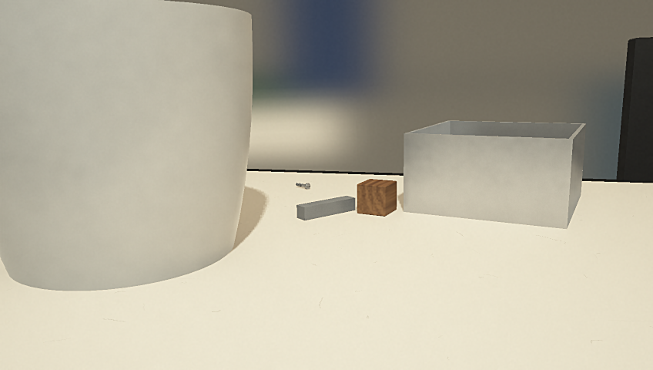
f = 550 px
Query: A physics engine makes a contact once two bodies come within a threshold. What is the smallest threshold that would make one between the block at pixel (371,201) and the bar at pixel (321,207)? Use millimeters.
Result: 8
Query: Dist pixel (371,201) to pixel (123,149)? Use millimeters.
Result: 265
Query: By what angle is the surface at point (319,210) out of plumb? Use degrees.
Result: 0
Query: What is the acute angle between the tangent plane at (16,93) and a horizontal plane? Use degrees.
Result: 86
